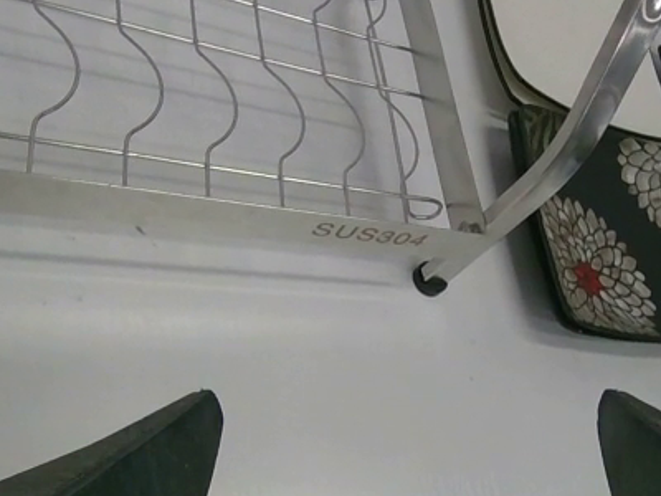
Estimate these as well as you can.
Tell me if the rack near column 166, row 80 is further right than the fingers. no
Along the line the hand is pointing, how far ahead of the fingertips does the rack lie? 27.5 centimetres
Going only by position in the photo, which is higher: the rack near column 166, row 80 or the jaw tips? the rack near column 166, row 80
